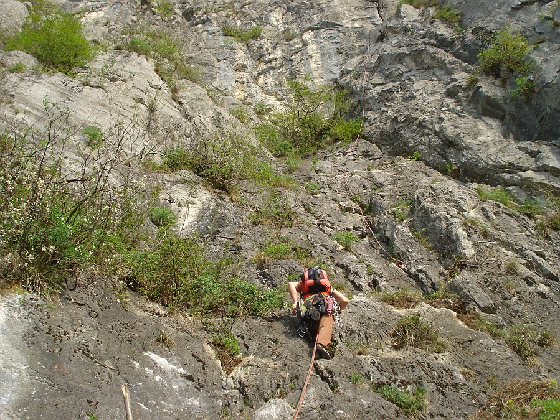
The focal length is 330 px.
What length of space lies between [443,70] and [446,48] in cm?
107

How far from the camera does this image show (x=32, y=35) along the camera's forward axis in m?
8.95

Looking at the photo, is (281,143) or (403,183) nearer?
(403,183)

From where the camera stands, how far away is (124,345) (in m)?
3.38

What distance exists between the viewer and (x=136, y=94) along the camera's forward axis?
9367mm

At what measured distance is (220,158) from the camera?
26.2ft

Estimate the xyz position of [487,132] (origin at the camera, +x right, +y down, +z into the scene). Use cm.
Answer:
(561, -209, 881)

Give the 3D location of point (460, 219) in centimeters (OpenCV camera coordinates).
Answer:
(382, 21, 689)

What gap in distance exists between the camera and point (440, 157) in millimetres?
9125

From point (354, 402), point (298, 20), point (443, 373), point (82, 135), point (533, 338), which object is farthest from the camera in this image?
point (298, 20)

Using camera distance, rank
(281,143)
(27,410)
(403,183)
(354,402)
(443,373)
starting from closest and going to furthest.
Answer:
(27,410) → (354,402) → (443,373) → (403,183) → (281,143)

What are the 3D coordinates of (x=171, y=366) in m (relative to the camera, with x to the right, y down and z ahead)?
(-1.16, 1.67, 3.49)

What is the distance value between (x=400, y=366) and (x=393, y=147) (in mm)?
7664

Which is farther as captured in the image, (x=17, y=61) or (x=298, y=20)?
(x=298, y=20)

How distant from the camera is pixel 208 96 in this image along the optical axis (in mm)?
11828

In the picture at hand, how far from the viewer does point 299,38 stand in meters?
15.9

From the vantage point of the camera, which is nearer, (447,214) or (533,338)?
(533,338)

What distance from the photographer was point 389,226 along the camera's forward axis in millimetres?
7664

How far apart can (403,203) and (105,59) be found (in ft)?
32.5

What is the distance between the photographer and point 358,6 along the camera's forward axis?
16.7m

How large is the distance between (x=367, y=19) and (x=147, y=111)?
12260mm

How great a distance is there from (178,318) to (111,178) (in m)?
3.50

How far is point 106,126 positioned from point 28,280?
5521mm
